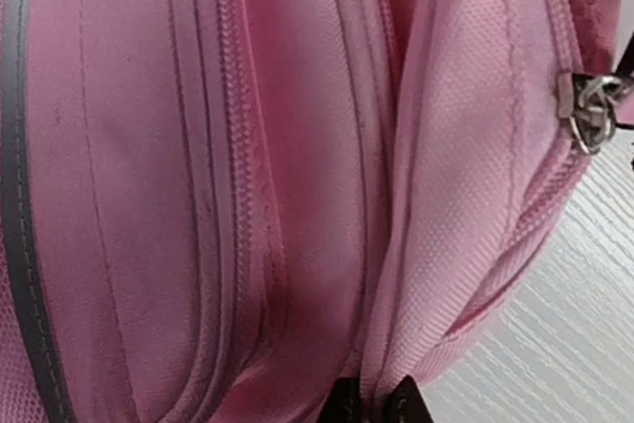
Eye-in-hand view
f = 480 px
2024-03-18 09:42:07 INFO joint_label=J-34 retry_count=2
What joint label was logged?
J-34
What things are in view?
A pink fabric bag with zippers, a metal zipper pull, a dark grey strip, black gripper tips and a pale lined surface.
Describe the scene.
A pink fabric bag with zippers and stitched seams fills most of the view, with a dark grey strip running down its left side. Black gripper tips are at the bottom edge, next to a fold of the fabric. A pale, finely lined surface shows at the right.
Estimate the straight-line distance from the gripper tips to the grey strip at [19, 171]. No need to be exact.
107 mm in a straight line.
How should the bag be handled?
Grip a fold of its soft fabric firmly and lift slowly, keeping clear of the zippers so they don't snag.
